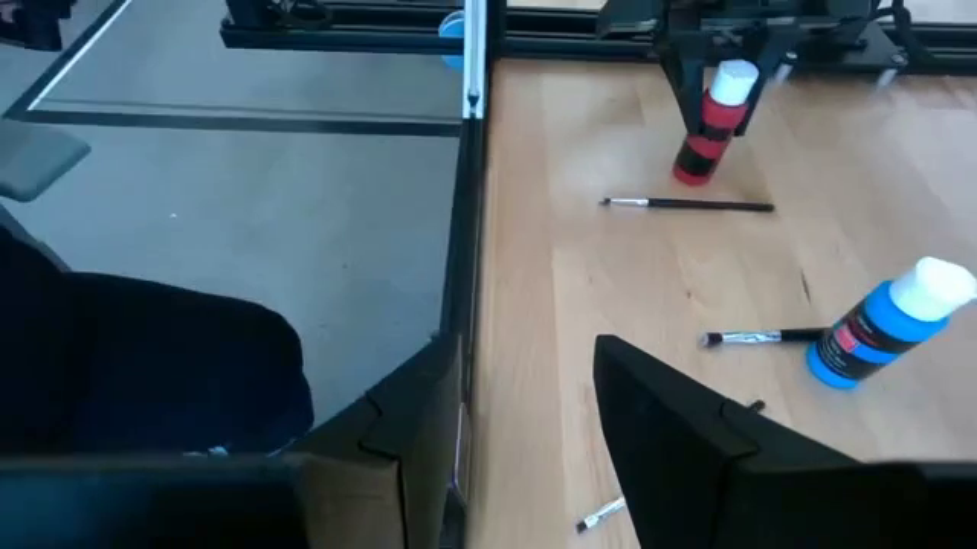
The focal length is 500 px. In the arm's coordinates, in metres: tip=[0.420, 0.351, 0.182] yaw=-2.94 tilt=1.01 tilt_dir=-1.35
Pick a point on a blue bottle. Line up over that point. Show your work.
Blue bottle: at (904, 313)
Where the gripper would land: (513, 525)
Offset right in the image ≈ 0.204 m
Offset up in the image ≈ 0.087 m
Image right, in the arm's axes = (cos(yaw), sin(yaw)) = (cos(-2.94), sin(-2.94)) = (-0.980, -0.200)
Image up, in the arm's axes = (-sin(yaw), cos(yaw)) = (0.200, -0.980)
Move = offset right × image right + offset up × image up = 0.204 × (-0.980, -0.200) + 0.087 × (0.200, -0.980) = (-0.183, -0.126) m
Goal = tip + move = (0.420, 0.351) + (-0.183, -0.126) = (0.237, 0.225) m
Distance to move = √((-0.183)² + (-0.126)²) = 0.222 m
Lined up before moving (within 0.02 m)? 0.222 ≥ 0.02, so no
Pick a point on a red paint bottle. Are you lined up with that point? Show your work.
Red paint bottle: at (738, 73)
Where the gripper would land: (513, 525)
Offset right in the image ≈ 0.162 m
Offset up in the image ≈ 0.270 m
Image right, in the arm's axes = (cos(yaw), sin(yaw)) = (cos(-2.94), sin(-2.94)) = (-0.980, -0.200)
Image up, in the arm's axes = (-sin(yaw), cos(yaw)) = (0.200, -0.980)
Move = offset right × image right + offset up × image up = 0.162 × (-0.980, -0.200) + 0.270 × (0.200, -0.980) = (-0.105, -0.297) m
Goal = tip + move = (0.420, 0.351) + (-0.105, -0.297) = (0.315, 0.054) m
Distance to move = √((-0.105)² + (-0.297)²) = 0.315 m
Lined up (within 0.02 m)? 0.315 ≥ 0.02, so no
